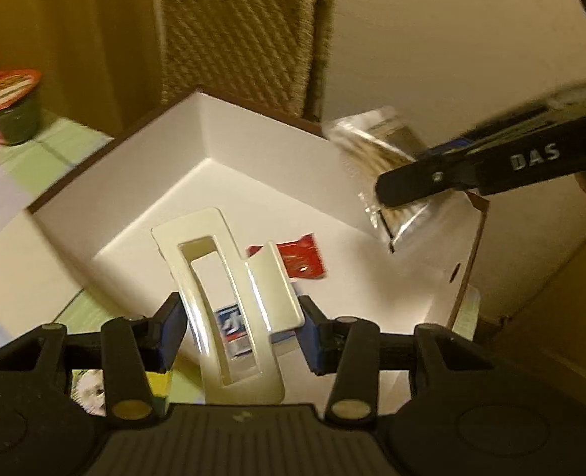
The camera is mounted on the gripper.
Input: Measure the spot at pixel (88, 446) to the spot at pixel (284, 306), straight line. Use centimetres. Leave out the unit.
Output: 10
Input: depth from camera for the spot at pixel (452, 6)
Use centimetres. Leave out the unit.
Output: 57
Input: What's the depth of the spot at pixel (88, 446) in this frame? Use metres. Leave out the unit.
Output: 0.05
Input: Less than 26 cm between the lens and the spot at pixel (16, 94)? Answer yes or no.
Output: No.
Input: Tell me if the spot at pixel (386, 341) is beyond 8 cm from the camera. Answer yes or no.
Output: Yes.
